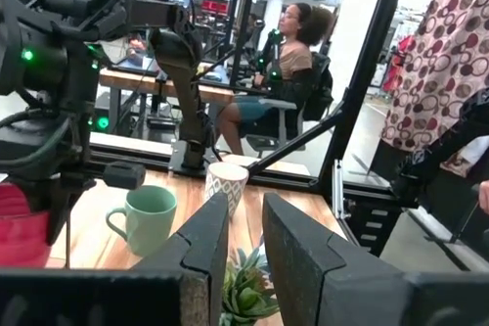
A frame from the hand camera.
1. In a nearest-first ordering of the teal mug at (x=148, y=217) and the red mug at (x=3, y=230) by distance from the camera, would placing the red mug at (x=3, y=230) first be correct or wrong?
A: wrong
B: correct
B
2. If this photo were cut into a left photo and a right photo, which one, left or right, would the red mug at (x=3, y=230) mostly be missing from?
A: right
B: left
A
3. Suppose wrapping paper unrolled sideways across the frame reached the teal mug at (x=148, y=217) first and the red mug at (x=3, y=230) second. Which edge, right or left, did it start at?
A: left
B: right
B
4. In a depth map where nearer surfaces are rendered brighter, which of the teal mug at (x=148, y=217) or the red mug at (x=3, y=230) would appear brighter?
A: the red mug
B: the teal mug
A
